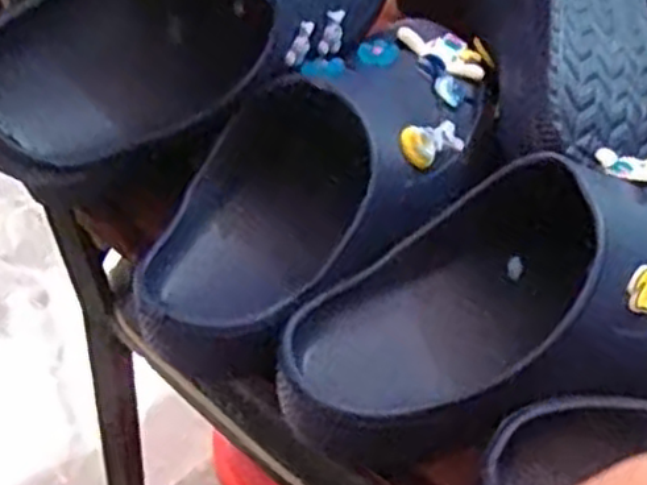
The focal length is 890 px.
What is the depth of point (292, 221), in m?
0.464
